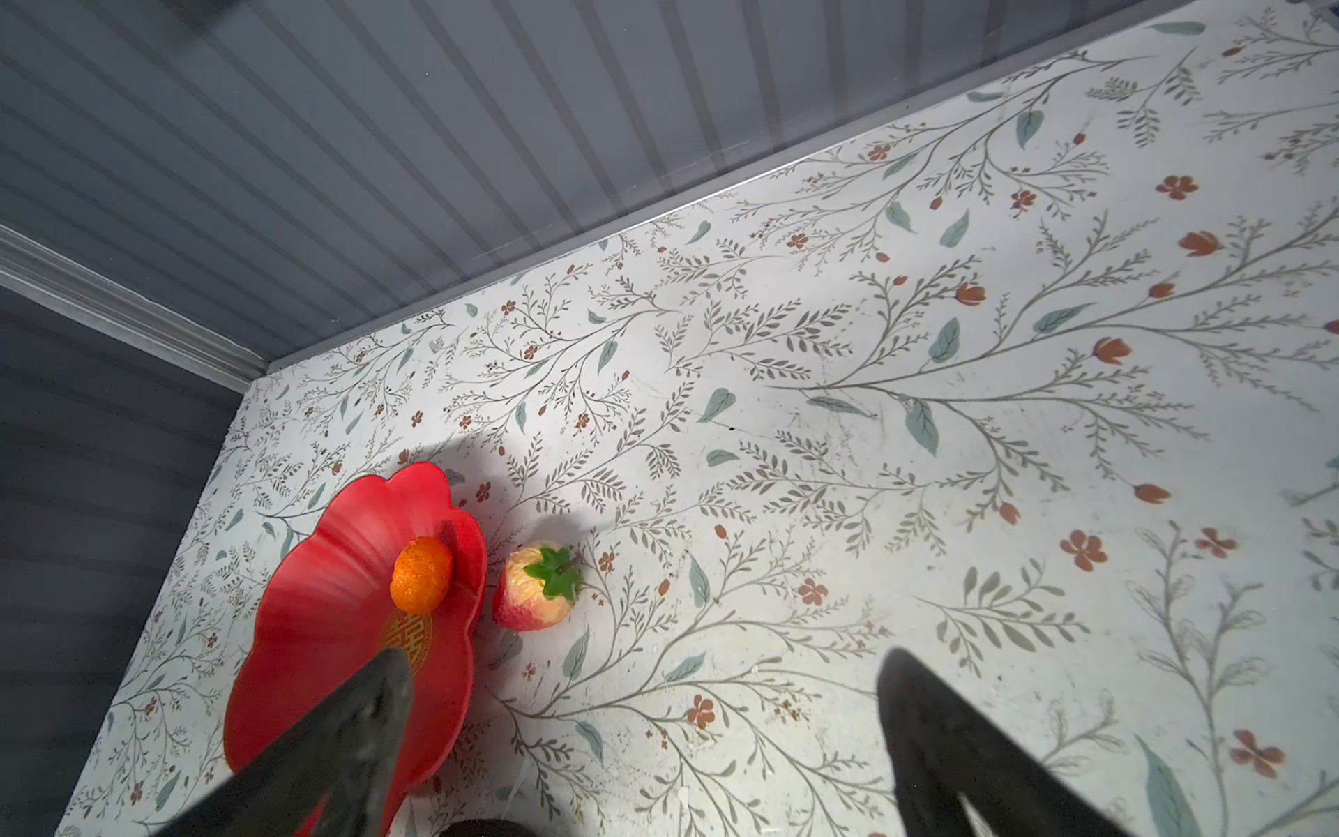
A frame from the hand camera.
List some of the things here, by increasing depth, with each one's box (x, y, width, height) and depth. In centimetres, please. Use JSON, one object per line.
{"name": "toy strawberry", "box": [494, 542, 87, 90], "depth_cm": 29.5}
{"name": "orange toy fruit", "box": [390, 536, 63, 78], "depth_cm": 35.1}
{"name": "red bowl", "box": [223, 462, 264, 372], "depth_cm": 40.9}

